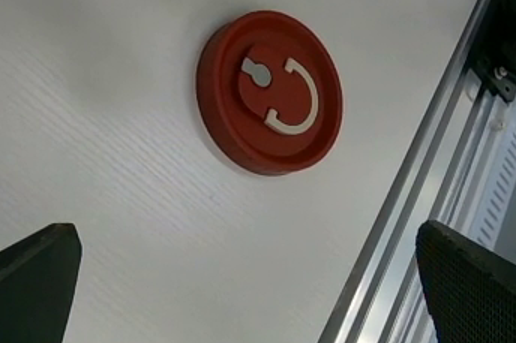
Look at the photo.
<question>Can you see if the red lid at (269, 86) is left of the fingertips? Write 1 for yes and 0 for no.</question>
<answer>0</answer>
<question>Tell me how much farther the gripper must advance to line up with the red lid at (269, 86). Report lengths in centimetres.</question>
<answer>around 21.8 centimetres</answer>
